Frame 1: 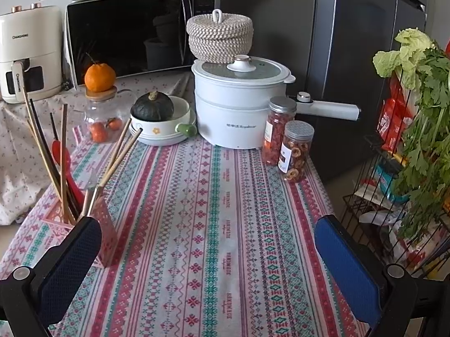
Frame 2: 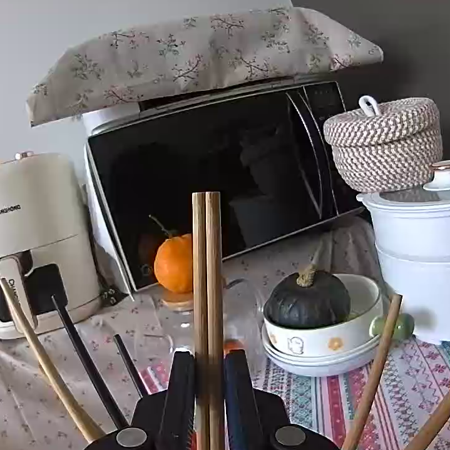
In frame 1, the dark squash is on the left.
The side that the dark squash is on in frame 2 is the right.
